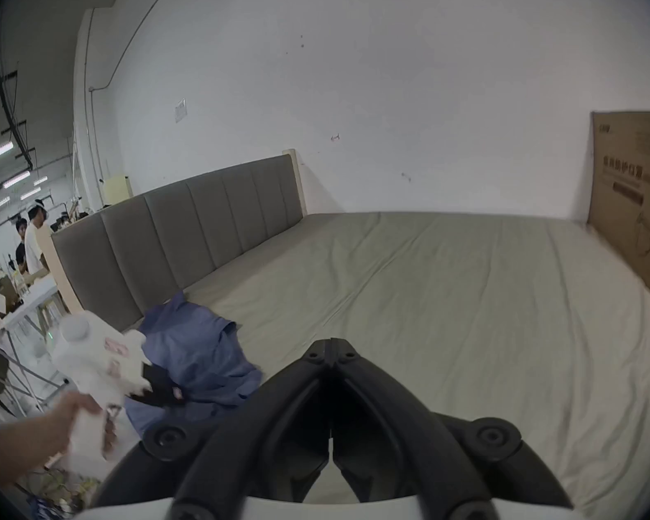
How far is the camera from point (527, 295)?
14.97 inches

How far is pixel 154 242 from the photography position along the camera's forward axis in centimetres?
63.5

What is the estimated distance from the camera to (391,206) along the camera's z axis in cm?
109.0

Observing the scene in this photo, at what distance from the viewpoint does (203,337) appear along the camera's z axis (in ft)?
1.566

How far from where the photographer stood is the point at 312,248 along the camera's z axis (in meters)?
0.821

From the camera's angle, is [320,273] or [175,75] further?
[175,75]

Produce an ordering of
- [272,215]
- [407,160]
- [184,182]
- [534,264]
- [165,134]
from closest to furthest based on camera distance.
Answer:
1. [534,264]
2. [184,182]
3. [407,160]
4. [272,215]
5. [165,134]

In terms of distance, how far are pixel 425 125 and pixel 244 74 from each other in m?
1.093

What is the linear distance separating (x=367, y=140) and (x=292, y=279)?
2.463 feet

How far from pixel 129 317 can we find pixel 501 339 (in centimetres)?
97.0

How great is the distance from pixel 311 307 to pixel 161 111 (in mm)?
2412

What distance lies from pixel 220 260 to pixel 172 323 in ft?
1.212

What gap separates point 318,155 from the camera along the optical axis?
1.137 m

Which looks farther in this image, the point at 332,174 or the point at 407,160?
the point at 332,174

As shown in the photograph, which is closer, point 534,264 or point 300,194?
point 534,264

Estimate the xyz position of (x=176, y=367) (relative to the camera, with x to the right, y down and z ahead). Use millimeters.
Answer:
(-310, 229, 394)

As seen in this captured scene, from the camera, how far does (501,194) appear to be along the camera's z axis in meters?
0.800

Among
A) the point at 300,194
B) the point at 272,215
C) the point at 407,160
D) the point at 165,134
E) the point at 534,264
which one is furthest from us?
the point at 165,134

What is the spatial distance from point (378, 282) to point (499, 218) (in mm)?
638

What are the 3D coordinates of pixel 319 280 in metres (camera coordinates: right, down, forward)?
(-0.014, 0.054, 0.620)

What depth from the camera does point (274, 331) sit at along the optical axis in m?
0.470

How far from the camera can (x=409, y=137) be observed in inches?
34.78

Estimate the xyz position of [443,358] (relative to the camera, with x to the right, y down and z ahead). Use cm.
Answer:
(19.2, 16.3, 33.0)
